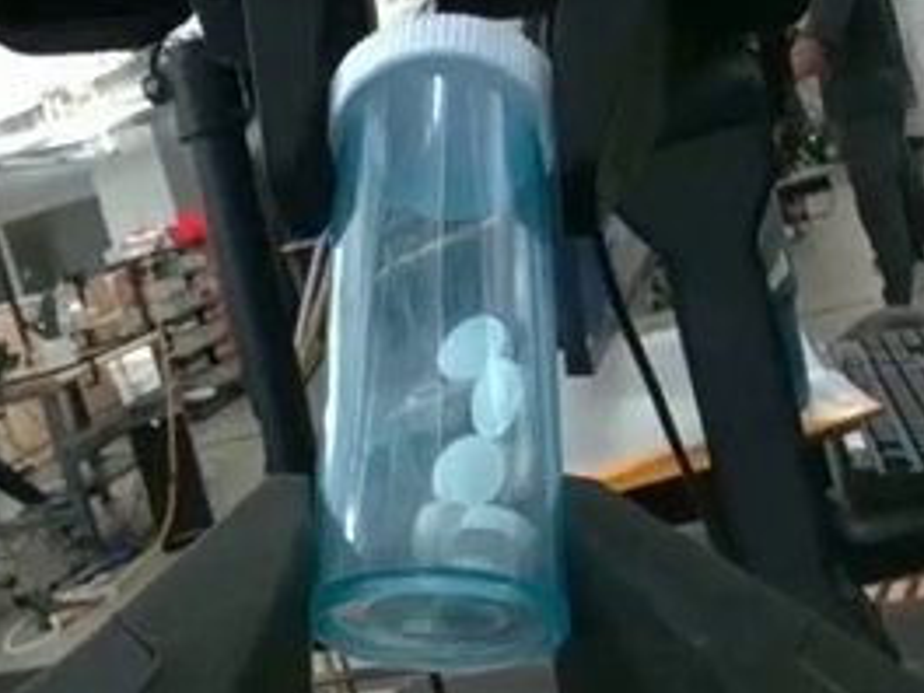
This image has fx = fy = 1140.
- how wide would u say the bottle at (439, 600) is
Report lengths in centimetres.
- Around 2.1 centimetres
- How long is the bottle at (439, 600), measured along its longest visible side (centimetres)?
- Around 6.4 centimetres
